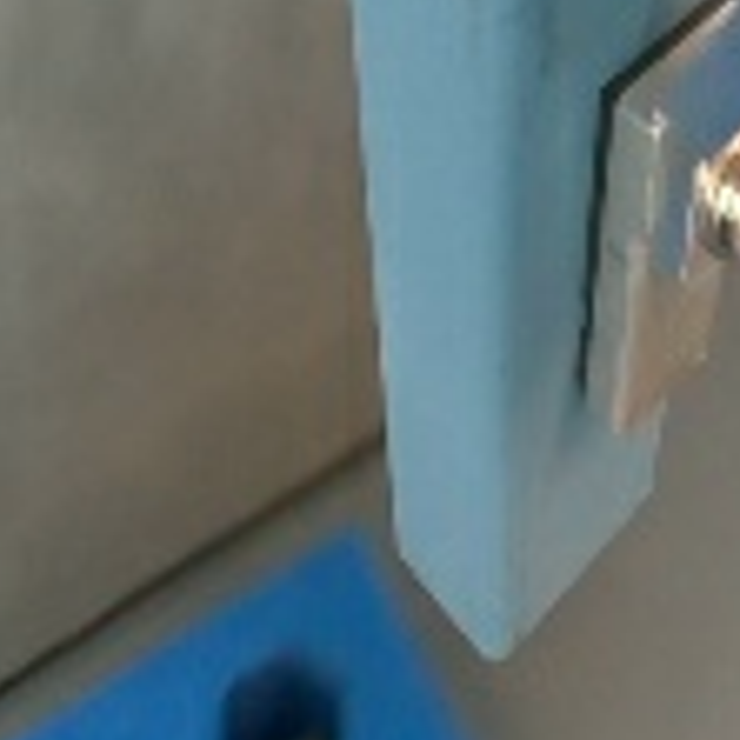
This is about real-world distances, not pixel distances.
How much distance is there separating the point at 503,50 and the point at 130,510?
33.0 centimetres

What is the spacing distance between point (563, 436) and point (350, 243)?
28.8 centimetres

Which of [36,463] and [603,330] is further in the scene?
[36,463]

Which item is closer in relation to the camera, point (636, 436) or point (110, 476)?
point (636, 436)

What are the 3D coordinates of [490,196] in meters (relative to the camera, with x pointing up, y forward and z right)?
(0.014, 0.118, 0.014)

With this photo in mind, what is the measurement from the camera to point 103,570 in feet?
1.34

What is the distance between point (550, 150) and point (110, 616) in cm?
33.2

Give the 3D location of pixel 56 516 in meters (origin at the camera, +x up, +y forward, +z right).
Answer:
(-0.042, 0.402, -0.116)

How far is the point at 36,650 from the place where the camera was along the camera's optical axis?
40.2cm

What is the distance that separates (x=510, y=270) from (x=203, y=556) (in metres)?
0.32

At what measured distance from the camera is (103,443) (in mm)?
406

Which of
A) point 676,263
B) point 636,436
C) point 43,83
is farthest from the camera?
point 43,83

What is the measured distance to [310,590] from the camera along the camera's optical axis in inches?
14.02

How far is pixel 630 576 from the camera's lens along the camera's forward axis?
0.41 meters

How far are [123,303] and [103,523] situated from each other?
0.06 m

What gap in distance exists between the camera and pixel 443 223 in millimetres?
128

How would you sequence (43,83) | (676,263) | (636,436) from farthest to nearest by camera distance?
(43,83), (636,436), (676,263)

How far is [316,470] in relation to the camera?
1.431 ft

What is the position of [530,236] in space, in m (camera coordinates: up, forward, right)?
(0.012, 0.123, 0.019)

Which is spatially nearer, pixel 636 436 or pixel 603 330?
pixel 603 330

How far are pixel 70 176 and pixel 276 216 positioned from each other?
0.252 ft

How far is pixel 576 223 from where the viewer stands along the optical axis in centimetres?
12.7

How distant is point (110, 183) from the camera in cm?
40.4
